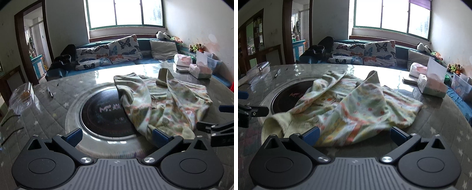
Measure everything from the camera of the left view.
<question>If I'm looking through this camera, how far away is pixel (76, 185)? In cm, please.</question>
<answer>4.0 centimeters, roughly.</answer>
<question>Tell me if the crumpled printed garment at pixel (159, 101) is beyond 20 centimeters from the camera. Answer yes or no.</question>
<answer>yes</answer>
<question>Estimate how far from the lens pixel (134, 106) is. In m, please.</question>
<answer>I'd estimate 0.278 meters.</answer>
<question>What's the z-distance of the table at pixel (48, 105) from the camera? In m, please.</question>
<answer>Maybe 0.366 meters.</answer>
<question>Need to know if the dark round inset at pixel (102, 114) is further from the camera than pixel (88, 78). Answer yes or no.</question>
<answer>no</answer>
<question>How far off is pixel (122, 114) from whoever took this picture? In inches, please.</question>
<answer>Its depth is about 11.8 inches.</answer>
